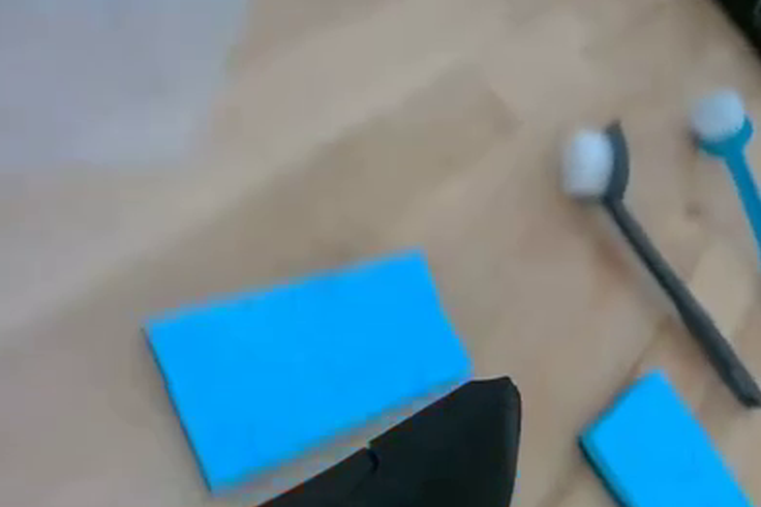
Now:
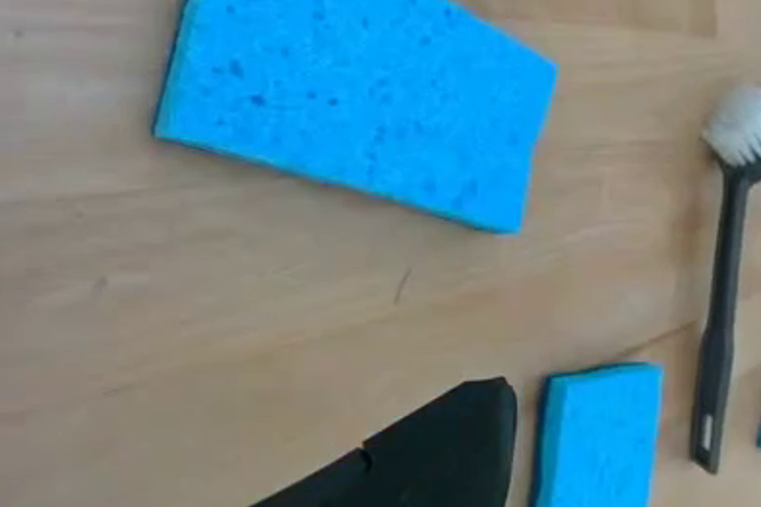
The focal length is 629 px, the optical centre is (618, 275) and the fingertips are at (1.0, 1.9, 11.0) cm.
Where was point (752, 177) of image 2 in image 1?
[618, 193]
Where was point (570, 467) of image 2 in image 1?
[641, 489]
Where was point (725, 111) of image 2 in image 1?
[566, 164]
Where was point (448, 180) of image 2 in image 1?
[399, 375]
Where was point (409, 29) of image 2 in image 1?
[306, 311]
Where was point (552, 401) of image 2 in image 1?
[595, 456]
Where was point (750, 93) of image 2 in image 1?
[571, 140]
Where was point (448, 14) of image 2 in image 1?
[320, 281]
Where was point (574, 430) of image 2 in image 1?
[624, 463]
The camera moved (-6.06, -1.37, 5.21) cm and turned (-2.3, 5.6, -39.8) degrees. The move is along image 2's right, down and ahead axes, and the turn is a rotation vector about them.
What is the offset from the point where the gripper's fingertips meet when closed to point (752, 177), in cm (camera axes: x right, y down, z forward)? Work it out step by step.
Match in image 1: (618, 193)
Lens distortion: small
With the camera's turn undone = (618, 193) rotated by (2.3, -5.6, 39.8) degrees = (622, 168)
Parallax in x = 622 - 752 = -130 px
Pixels from centre = 622 - 618 = 4 px
Depth = (focal length * move right - pixels from centre * move ahead) / parallax = (629 * (-6.06) - 4 * 5.21) / (-130) = (-3811.74 - 20.84) / (-130) = -3832.58 / (-130) = 29.5 cm
Right of the camera = (x - centre x) * depth / focal length = (752 - 618) * 29.5 / 629 = 6.3 cm
Down from the camera = (y - centre y) * depth / focal length = (177 - 275) * 29.5 / 629 = -4.6 cm
From the fingertips = (right, down, depth) - fingertips = (6.3, -4.6, 29.5) - (1.0, 1.9, 11.0) = (5.3, -6.5, 18.5) cm
Is that point where the fingertips would close? no
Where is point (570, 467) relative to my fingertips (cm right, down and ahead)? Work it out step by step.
Match in image 1: (641, 489)
Lens distortion: small
With the camera's turn undone = (641, 489) rotated by (2.3, -5.6, 39.8) degrees = (450, 410)
Parallax in x = 450 - 570 = -120 px
Pixels from centre = 450 - 618 = -168 px
Depth = (focal length * move right - pixels from centre * move ahead) / parallax = (629 * (-6.06) - (-168) * 5.21) / (-120) = (-3811.74 - (-875.28)) / (-120) = -2936.46 / (-120) = 24.5 cm
Right of the camera = (x - centre x) * depth / focal length = (570 - 618) * 24.5 / 629 = -1.9 cm
Down from the camera = (y - centre y) * depth / focal length = (467 - 275) * 24.5 / 629 = 7.5 cm
From the fingertips = (right, down, depth) - fingertips = (-1.9, 7.5, 24.5) - (1.0, 1.9, 11.0) = (-2.9, 5.6, 13.5) cm
Is that point where the fingertips would close? no
